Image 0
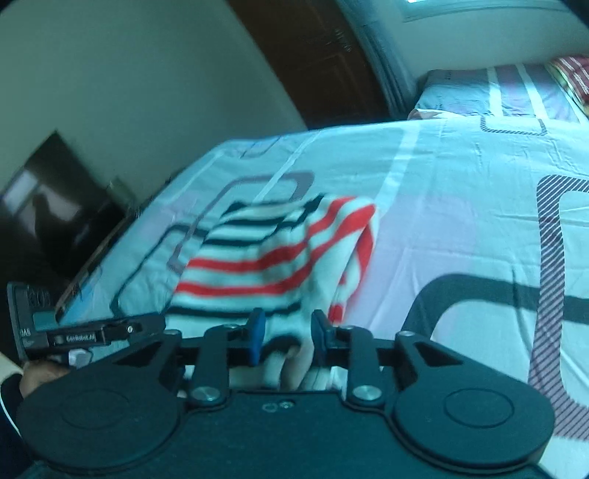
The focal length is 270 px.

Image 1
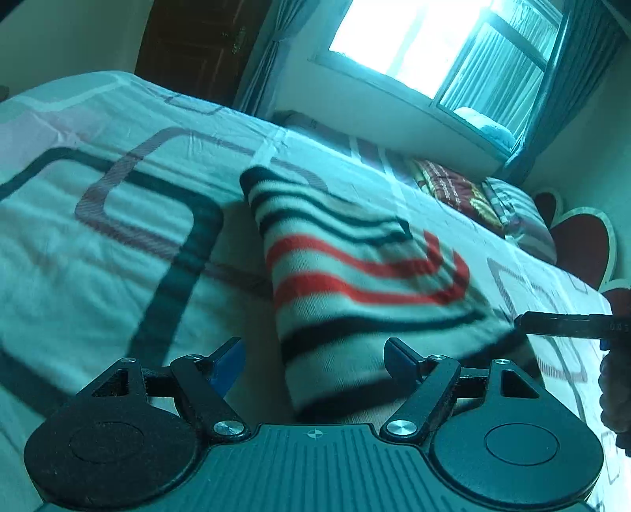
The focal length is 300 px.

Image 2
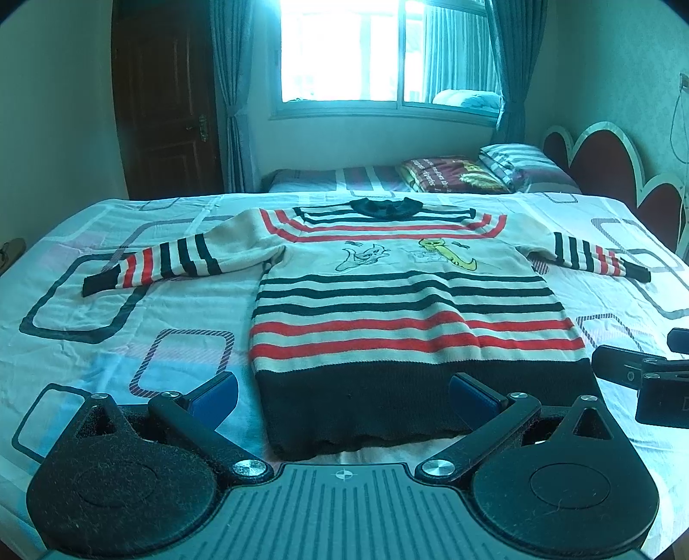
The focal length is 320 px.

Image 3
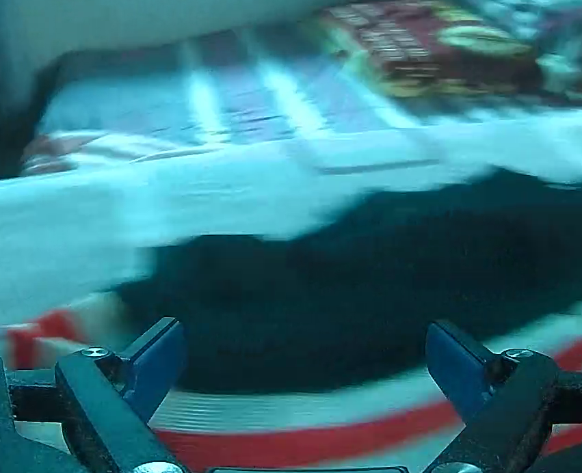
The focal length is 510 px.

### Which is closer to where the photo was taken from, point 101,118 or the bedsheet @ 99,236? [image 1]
bedsheet @ 99,236

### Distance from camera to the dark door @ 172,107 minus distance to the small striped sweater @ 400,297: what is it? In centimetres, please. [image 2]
124.9

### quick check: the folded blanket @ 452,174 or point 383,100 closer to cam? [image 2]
folded blanket @ 452,174

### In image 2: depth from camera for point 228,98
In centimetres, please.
166.3

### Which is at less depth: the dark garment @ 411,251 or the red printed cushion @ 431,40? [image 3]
dark garment

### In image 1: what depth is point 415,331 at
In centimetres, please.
20.9

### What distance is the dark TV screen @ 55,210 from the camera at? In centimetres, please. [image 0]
101.7

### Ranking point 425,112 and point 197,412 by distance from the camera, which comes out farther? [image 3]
point 425,112

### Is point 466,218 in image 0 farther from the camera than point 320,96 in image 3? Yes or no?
no

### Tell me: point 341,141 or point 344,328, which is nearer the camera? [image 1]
point 344,328

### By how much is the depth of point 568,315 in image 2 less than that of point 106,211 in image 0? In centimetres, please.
80.4

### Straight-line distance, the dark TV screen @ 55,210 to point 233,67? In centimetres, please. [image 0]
161.3

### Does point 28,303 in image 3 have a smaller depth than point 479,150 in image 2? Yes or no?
yes

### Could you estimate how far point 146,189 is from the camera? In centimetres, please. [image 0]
156.4

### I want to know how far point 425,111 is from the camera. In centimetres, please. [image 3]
113.1

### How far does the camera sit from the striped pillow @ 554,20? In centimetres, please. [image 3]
127.5

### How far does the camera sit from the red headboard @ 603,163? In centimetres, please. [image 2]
139.1

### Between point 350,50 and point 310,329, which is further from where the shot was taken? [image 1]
point 350,50

